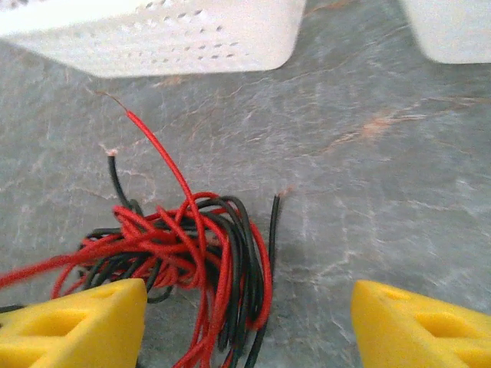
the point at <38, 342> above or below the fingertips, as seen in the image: below
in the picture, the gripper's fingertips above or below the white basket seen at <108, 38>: below
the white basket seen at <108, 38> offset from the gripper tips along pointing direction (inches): 5
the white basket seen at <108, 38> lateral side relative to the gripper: left
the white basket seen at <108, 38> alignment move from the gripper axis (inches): 3 left; 3 up
